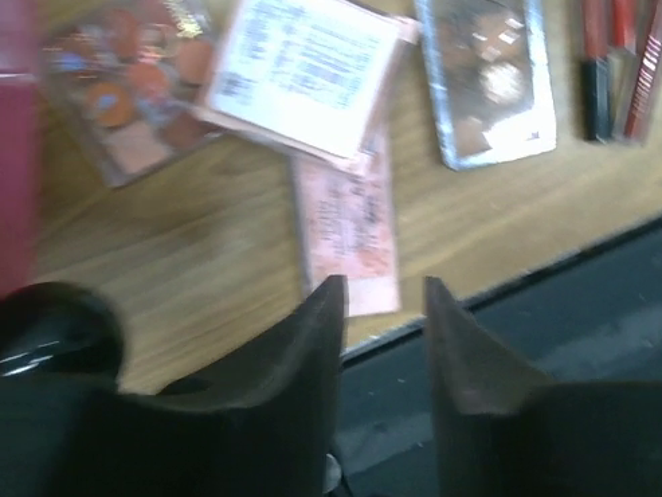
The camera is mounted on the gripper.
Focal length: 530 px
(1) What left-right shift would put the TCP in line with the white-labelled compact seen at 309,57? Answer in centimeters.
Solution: 3.2 cm left.
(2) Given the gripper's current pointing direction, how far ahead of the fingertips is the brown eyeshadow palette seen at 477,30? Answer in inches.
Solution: 5.0 in.
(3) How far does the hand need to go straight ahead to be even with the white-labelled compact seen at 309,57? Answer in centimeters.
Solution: 10.3 cm.
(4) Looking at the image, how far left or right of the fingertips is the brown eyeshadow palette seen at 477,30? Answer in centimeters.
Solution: 3.7 cm right.
